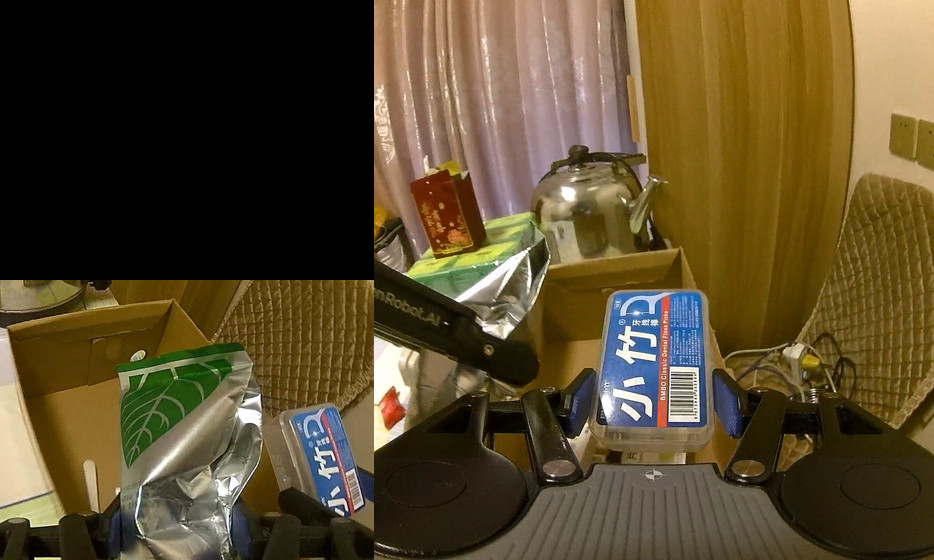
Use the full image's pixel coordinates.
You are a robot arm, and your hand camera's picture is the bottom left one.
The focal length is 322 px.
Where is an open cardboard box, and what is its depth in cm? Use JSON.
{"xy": [50, 374], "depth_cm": 37.5}
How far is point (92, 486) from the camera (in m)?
0.354
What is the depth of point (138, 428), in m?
0.134
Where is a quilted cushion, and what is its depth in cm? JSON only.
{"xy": [311, 322], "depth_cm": 67.9}
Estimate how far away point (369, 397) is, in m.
0.671
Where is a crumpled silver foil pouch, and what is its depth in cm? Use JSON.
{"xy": [187, 442], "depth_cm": 12.5}
